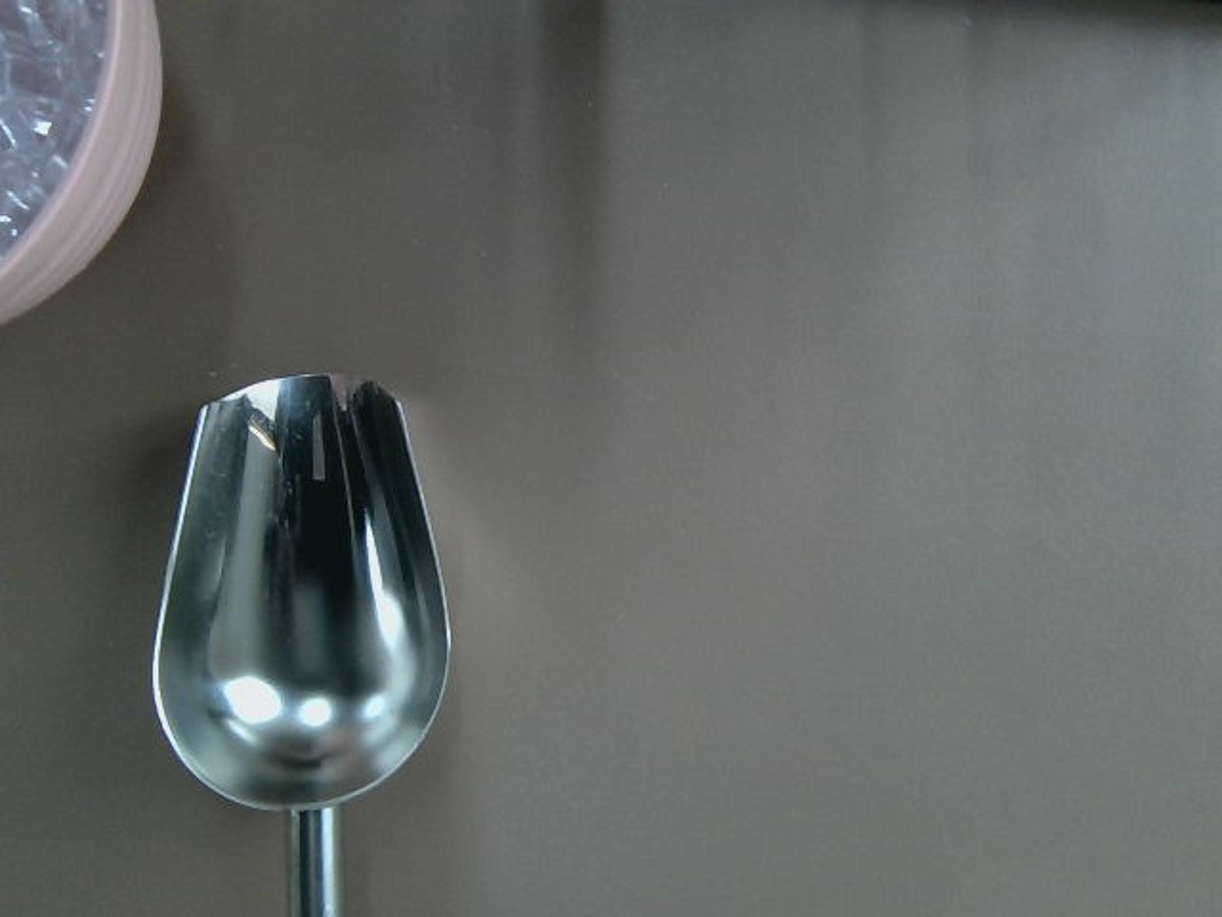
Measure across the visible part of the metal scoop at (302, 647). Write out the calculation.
Actual span: about 14.7 cm
Edges: (278, 806), (344, 379)
Span in the image = sqrt((344 - 278)^2 + (806 - 379)^2) = 432 px
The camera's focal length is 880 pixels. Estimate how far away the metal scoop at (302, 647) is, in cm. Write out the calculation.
Distance = focal length * actual span / span in the image = 880 * 14.7 / 432 = 29.9 cm
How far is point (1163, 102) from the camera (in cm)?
34.8
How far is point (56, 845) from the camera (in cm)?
32.7
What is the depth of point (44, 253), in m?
0.24
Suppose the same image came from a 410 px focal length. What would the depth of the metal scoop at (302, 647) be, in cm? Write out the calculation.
Distance = focal length * actual span / span in the image = 410 * 14.7 / 432 = 14.0 cm
